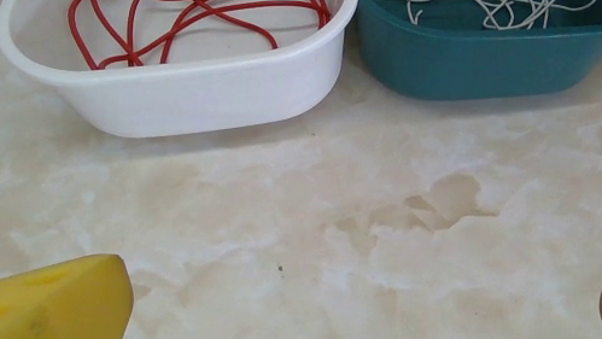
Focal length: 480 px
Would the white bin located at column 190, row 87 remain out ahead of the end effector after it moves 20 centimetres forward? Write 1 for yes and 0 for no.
0
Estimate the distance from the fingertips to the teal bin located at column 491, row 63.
6.5 inches from the fingertips.
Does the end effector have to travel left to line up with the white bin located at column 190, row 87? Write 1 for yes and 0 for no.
1
